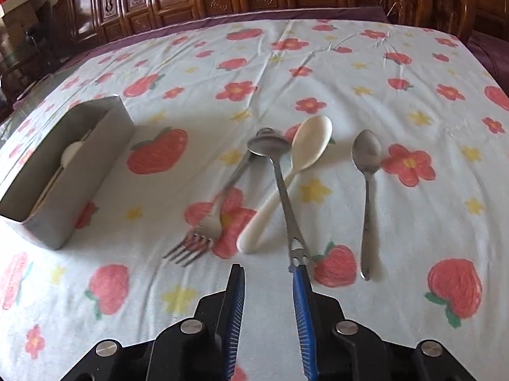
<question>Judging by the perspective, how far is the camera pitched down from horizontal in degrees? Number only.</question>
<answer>49</answer>
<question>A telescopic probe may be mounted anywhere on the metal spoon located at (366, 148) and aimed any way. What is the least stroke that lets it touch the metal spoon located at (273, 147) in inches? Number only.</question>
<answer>1.5</answer>
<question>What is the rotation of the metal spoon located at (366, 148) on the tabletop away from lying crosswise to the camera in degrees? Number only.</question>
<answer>77</answer>
